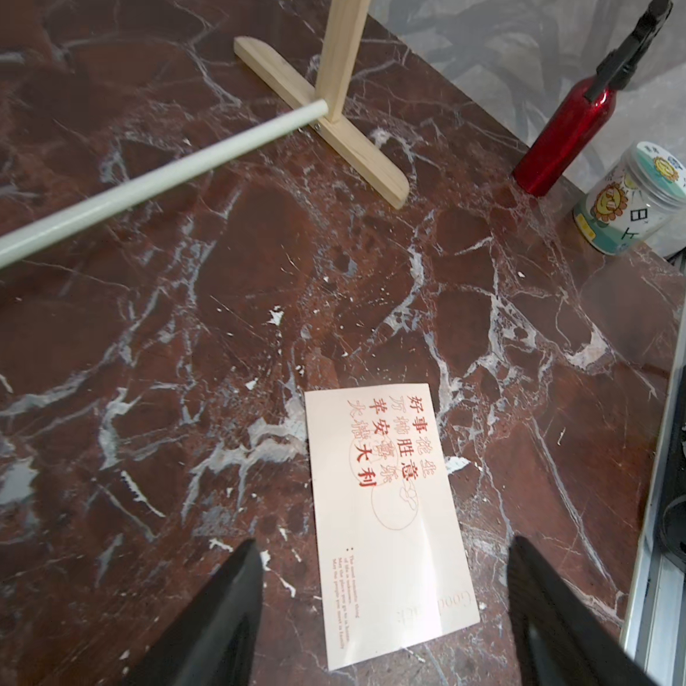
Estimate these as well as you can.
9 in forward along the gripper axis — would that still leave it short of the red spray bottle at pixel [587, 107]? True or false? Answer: True
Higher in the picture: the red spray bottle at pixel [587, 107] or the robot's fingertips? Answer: The red spray bottle at pixel [587, 107] is higher in the picture.
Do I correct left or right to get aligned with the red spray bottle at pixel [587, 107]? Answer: The answer is right.
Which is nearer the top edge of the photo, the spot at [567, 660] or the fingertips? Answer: The fingertips are closer to the top edge than the spot at [567, 660].
